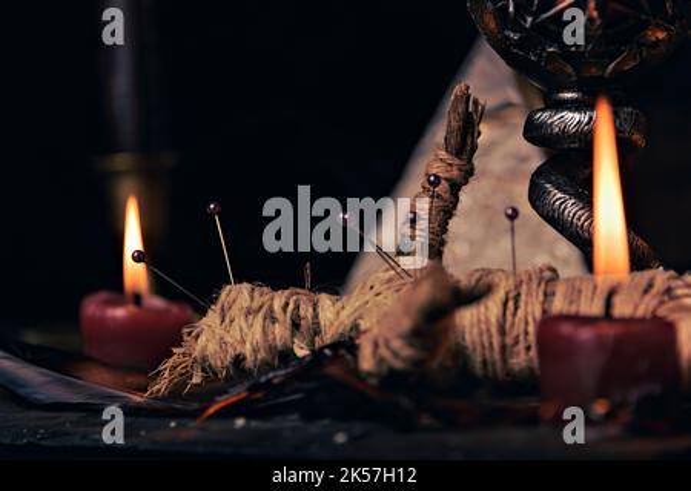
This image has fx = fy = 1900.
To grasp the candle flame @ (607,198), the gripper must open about 0.8 cm.
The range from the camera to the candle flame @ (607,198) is 50.8 cm.
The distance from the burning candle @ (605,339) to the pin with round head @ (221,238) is 15.5 cm.
